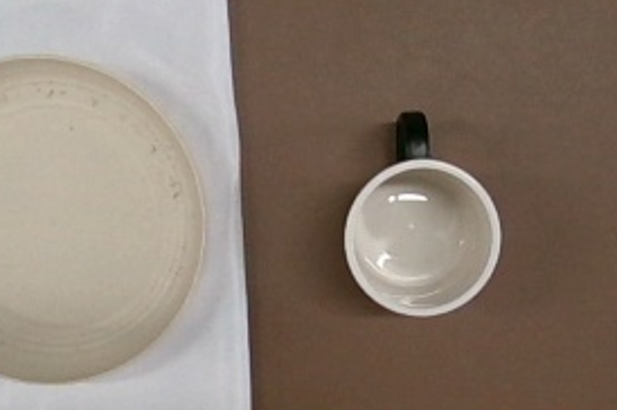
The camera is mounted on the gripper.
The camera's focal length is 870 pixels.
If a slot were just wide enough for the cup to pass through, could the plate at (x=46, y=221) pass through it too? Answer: no
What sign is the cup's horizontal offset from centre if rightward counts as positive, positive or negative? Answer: positive
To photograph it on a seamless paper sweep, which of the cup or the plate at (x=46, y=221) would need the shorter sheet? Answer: the cup
